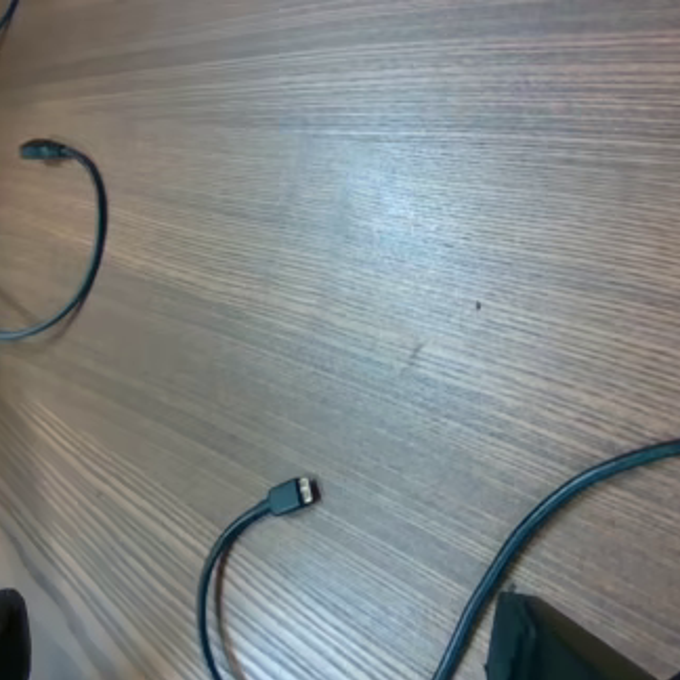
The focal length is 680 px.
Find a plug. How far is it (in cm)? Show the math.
Pixel: (294, 494)
Endpoints: (266, 504), (318, 487)
Span in pixels = √((318 - 266)² + (504 - 487)²) = 55 px
Real span ≈ 2.9 cm
Distance = focal length × real span / span in pixels = 680 × 2.9 / 55 = 35.9 cm
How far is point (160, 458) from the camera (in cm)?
42.2
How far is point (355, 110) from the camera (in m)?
0.344
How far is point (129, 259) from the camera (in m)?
0.459
